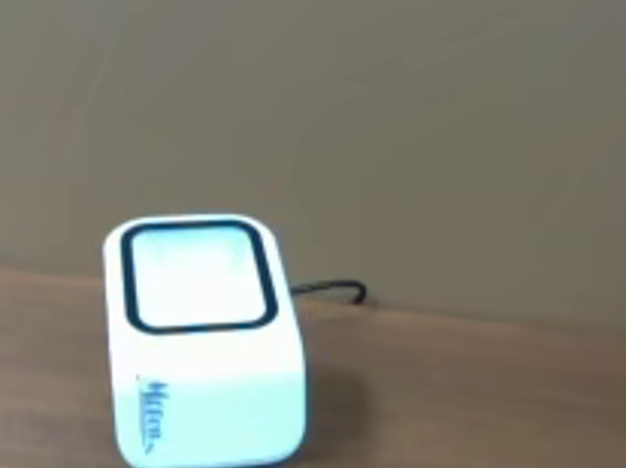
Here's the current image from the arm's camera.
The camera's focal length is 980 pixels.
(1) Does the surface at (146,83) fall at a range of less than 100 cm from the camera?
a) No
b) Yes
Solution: b
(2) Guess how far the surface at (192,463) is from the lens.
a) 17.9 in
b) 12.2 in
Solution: a
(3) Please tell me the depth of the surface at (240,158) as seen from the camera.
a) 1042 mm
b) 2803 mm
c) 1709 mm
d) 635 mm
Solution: d
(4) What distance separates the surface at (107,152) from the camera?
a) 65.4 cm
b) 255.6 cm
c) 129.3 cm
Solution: a
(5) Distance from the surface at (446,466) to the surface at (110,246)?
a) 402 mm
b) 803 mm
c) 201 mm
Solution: c
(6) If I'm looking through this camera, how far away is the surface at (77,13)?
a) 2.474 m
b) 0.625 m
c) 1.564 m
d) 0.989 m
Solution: b
